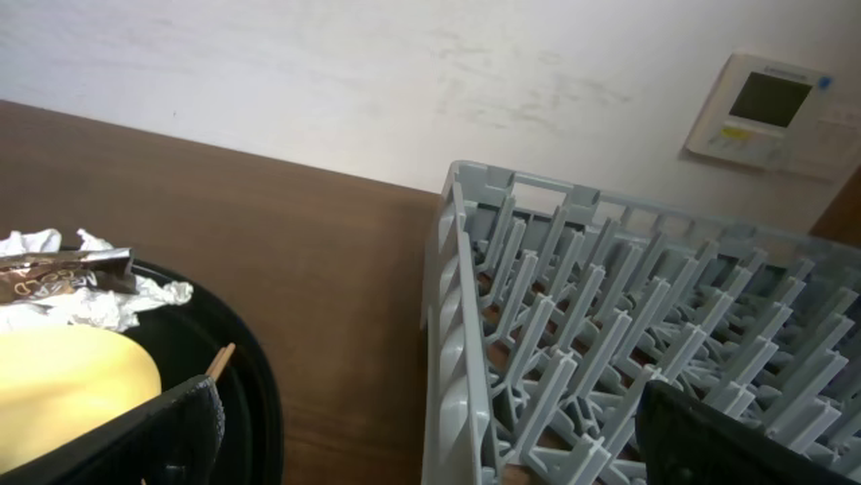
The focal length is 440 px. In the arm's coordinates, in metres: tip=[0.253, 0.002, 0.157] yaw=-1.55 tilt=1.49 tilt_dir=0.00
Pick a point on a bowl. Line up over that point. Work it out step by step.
Bowl: at (67, 391)
Going straight down, the gripper lands: below the image
Offset right in the image: about -0.169 m
Offset up in the image: about 0.099 m
Image right, in the arm's axes = (cos(yaw), sin(yaw)) = (cos(-1.55), sin(-1.55)) = (0.021, -1.000)
Image up, in the arm's axes = (-sin(yaw), cos(yaw)) = (1.000, 0.021)
Move = offset right * image right + offset up * image up = -0.169 * (0.021, -1.000) + 0.099 * (1.000, 0.021) = (0.095, 0.171) m
Goal = tip + move = (0.253, 0.002) + (0.095, 0.171) = (0.348, 0.173) m
Length of the move = sqrt(0.095^2 + 0.171^2) = 0.196 m
Lined up to begin with (within 0.02 m)? 0.196 >= 0.02, so no
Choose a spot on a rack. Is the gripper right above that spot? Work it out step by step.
Rack: at (607, 336)
Going straight down, the gripper lands: below the image
Offset right in the image: about 0.139 m
Offset up in the image: about 0.154 m
Image right, in the arm's axes = (cos(yaw), sin(yaw)) = (cos(-1.55), sin(-1.55)) = (0.021, -1.000)
Image up, in the arm's axes = (-sin(yaw), cos(yaw)) = (1.000, 0.021)
Move = offset right * image right + offset up * image up = 0.139 * (0.021, -1.000) + 0.154 * (1.000, 0.021) = (0.157, -0.136) m
Goal = tip + move = (0.253, 0.002) + (0.157, -0.136) = (0.410, -0.134) m
Length of the move = sqrt(0.157^2 + (-0.136)^2) = 0.208 m
Lined up (within 0.02 m)? 0.208 >= 0.02, so no
